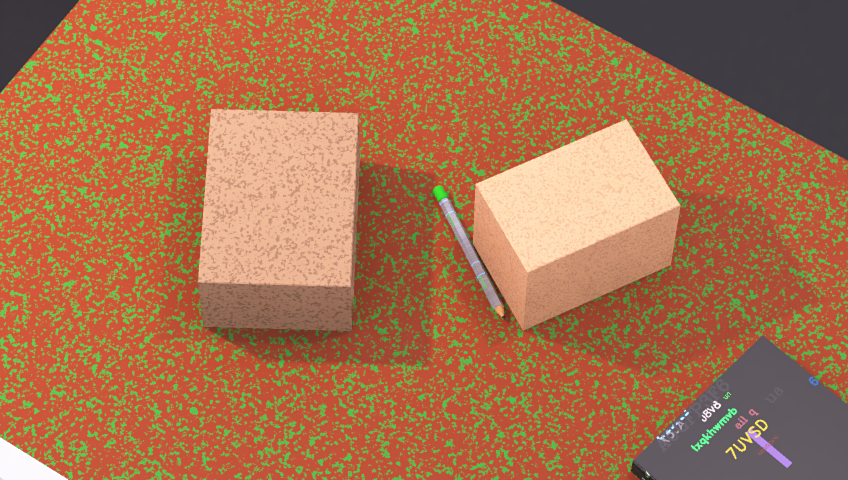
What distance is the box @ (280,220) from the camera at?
about 2.28m

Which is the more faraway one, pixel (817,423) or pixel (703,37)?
pixel (703,37)

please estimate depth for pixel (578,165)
about 2.28m

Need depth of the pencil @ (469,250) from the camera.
about 2.34m

